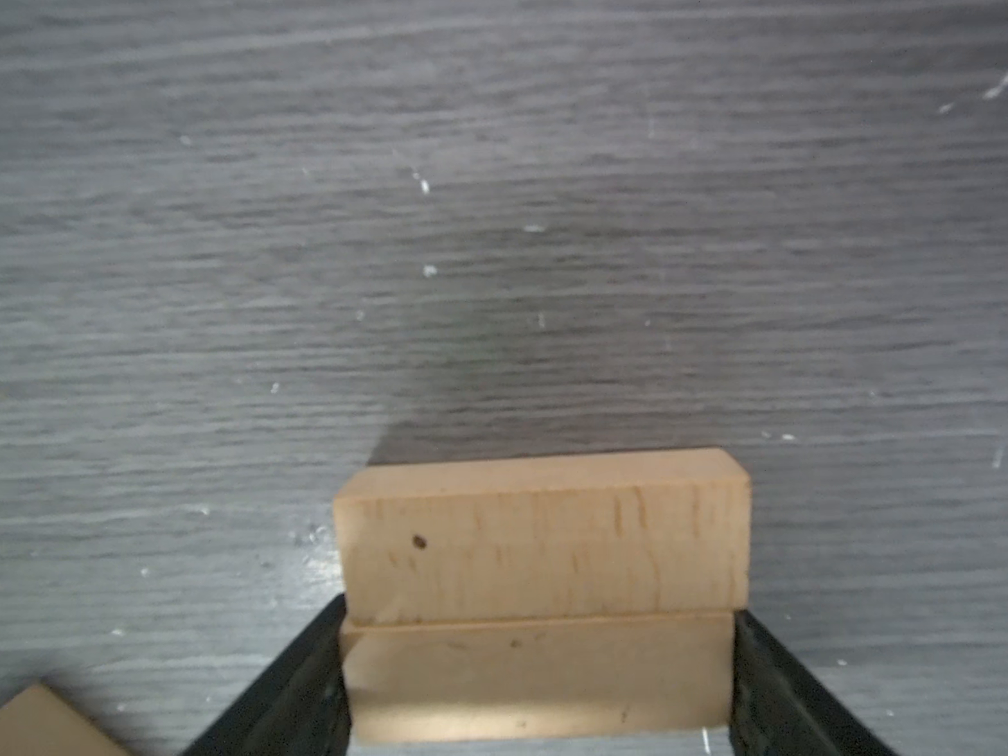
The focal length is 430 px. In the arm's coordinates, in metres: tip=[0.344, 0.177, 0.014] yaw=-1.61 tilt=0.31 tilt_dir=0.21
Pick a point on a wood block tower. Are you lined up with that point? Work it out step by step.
Wood block tower: at (543, 546)
Going straight down, the gripper lands at: (544, 619)
Gap right in the picture ≈ 0.000 m
Gap up in the picture ≈ 0.024 m
Picture right, in the arm's axes = (cos(yaw), sin(yaw)) = (cos(-1.61), sin(-1.61)) = (-0.039, -0.999)
Picture up, in the arm's axes = (-sin(yaw), cos(yaw)) = (0.999, -0.039)
Move = gap right * picture right + gap up * picture up = 0.000 * (-0.039, -0.999) + 0.024 * (0.999, -0.039) = (0.024, -0.001) m
Target = tip + move = (0.344, 0.177) + (0.024, -0.001) = (0.368, 0.176) m
Length of the move = sqrt(0.024^2 + (-0.001)^2) = 0.024 m
Lined up (within 0.02 m)? 0.024 >= 0.02, so no
